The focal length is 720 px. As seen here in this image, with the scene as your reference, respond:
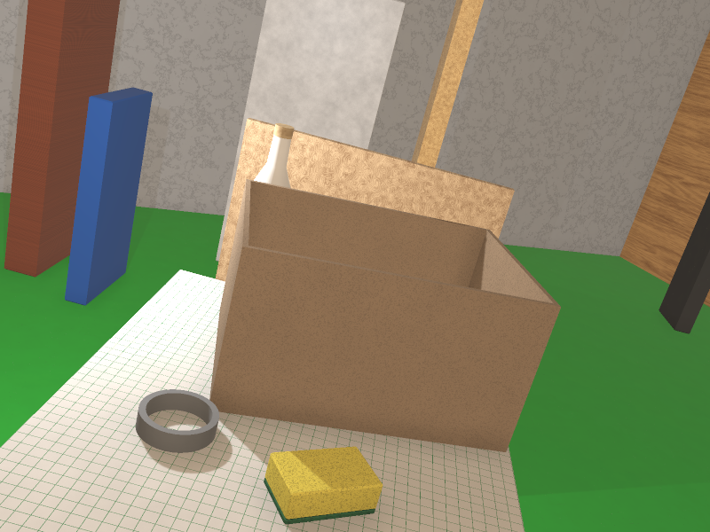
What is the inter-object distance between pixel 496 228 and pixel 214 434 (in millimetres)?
905

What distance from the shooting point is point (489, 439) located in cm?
95.8

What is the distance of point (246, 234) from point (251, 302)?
8.2cm

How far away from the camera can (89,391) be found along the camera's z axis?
2.833ft

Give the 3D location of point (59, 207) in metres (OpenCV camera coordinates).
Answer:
(-1.016, -0.203, 2.468)

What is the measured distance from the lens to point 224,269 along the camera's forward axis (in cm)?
164.6

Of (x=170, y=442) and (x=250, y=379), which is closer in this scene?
(x=170, y=442)

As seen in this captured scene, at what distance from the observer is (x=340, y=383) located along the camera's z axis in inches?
35.34

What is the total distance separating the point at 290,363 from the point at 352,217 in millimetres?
326

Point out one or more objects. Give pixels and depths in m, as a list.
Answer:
- sponge (321, 484): 0.745 m

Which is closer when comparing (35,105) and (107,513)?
(107,513)

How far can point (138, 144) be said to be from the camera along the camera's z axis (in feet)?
7.924

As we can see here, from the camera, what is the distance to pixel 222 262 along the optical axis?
5.388ft

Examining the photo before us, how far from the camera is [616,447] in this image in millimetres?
2341

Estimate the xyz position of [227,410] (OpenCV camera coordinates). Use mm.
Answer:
(-158, 179, 892)

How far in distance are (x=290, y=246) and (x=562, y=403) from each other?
1.714 meters

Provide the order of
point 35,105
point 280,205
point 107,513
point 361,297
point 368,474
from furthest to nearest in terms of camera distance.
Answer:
point 35,105 > point 280,205 > point 361,297 > point 368,474 > point 107,513

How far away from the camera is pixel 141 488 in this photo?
0.730 metres
